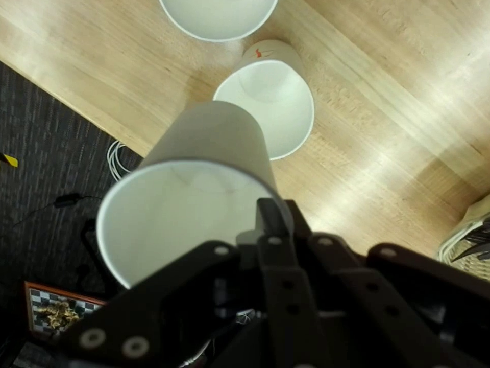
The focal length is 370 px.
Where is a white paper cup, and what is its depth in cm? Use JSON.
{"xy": [217, 21], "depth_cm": 25.0}
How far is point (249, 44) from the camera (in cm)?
33.1
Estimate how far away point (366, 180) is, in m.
0.39
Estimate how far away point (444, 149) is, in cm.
35.4
